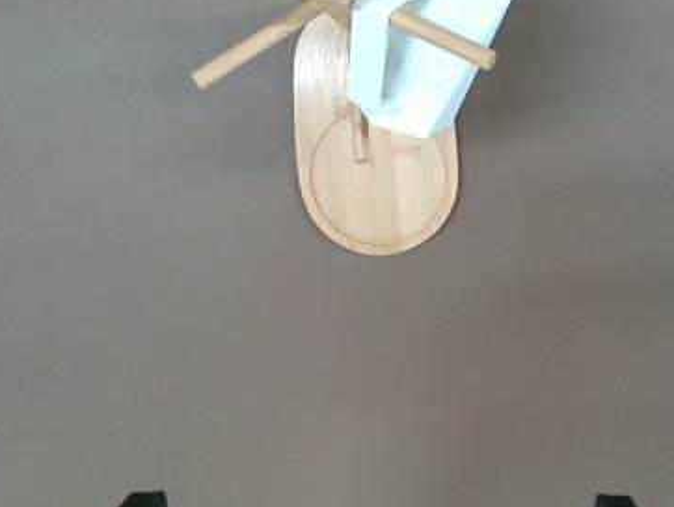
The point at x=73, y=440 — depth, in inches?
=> 28.3 inches
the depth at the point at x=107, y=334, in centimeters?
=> 69.4 centimeters
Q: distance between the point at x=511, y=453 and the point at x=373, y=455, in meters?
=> 0.132 meters
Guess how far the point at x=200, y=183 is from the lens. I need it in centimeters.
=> 65.6 centimeters
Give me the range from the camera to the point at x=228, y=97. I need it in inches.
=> 25.1 inches
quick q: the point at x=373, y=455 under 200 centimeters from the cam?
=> yes
